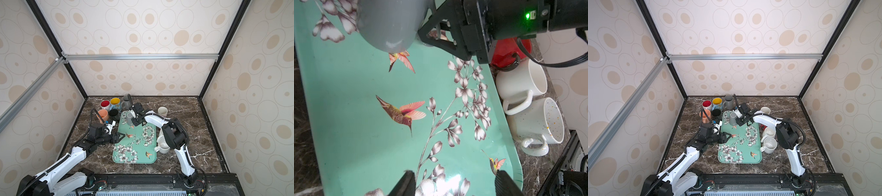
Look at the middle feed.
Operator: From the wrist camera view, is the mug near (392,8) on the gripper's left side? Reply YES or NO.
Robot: YES
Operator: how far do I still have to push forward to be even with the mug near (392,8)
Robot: The mug near (392,8) is 0.118 metres ahead.
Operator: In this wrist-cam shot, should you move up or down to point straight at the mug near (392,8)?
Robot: Move up in the image.
